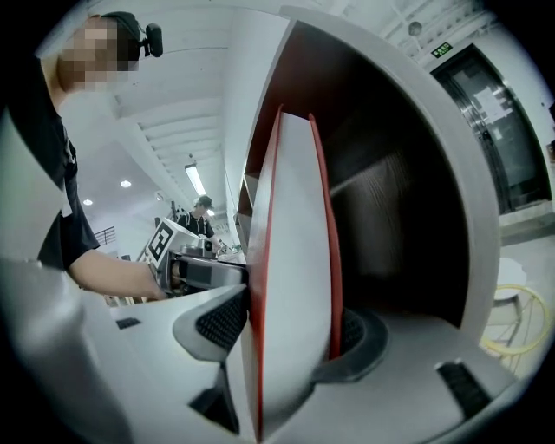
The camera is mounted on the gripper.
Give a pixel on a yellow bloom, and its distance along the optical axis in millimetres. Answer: I'd need a view that shows the yellow bloom, and this one doesn't.
